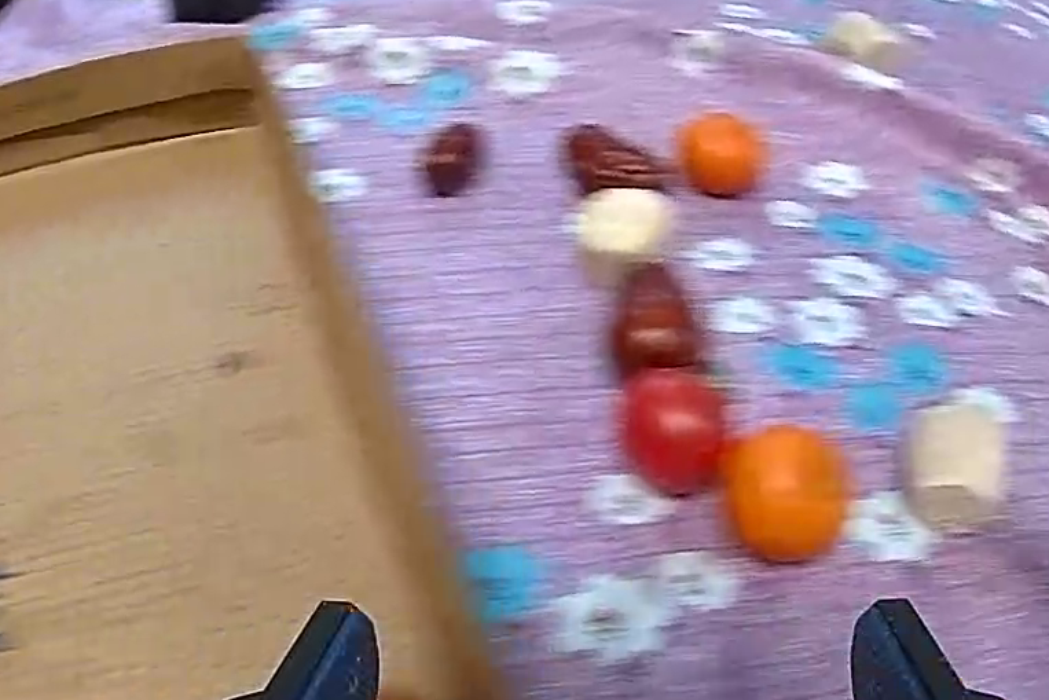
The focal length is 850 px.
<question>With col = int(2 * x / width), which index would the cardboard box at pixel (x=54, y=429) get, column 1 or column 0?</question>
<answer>column 0</answer>
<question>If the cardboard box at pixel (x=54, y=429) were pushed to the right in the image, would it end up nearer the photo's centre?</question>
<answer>yes</answer>
